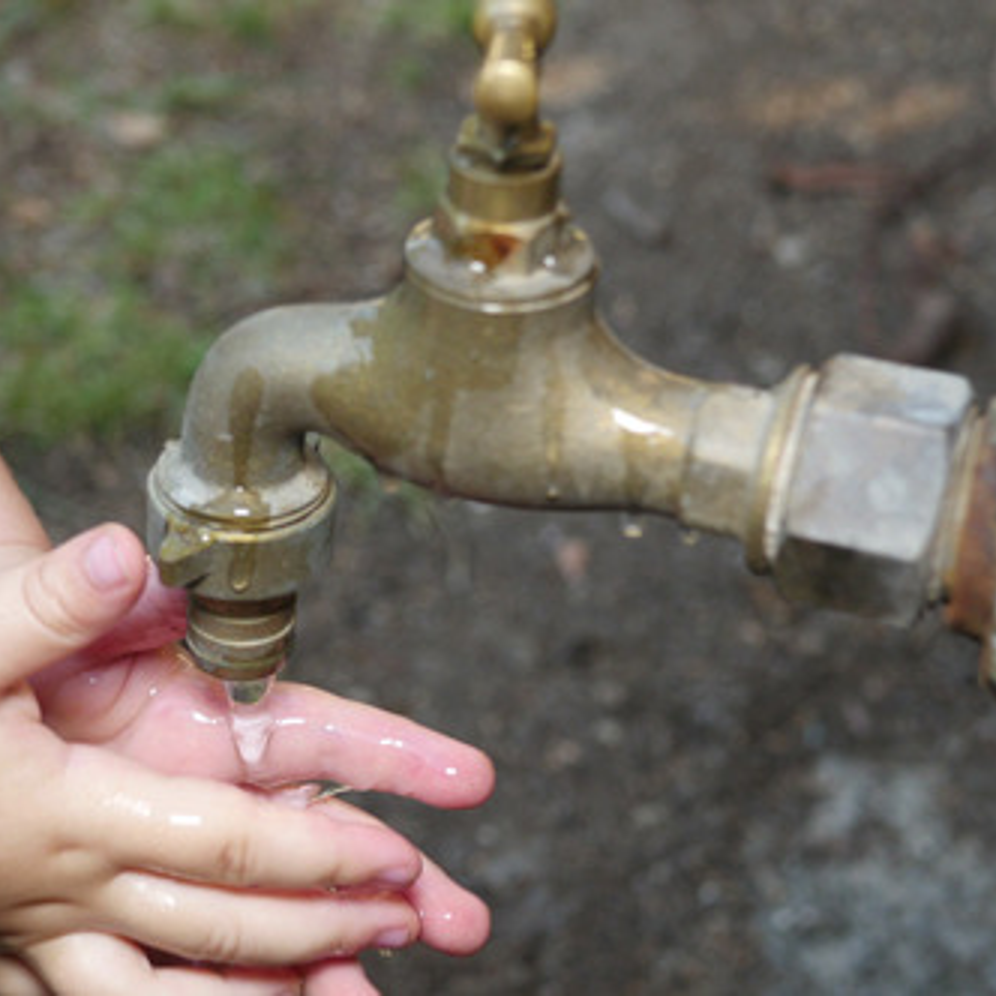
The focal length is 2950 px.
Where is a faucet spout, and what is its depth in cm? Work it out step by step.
Position in the image: (445, 412)
Endpoints: (151, 496), (799, 370)
Span in the image = sqrt((799 - 151)**2 + (496 - 370)**2) = 660 px
Actual span ~ 9.3 cm
Depth = focal length * actual span / span in the image = 2950 * 9.3 / 660 = 41.6 cm
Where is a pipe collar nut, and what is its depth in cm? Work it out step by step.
Position in the image: (868, 487)
Endpoints: (838, 607), (901, 367)
Span in the image = sqrt((901 - 838)**2 + (607 - 367)**2) = 248 px
Actual span ~ 3.3 cm
Depth = focal length * actual span / span in the image = 2950 * 3.3 / 248 = 39.3 cm
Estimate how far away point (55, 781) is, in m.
0.440
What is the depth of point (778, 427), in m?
0.397
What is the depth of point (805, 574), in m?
0.398
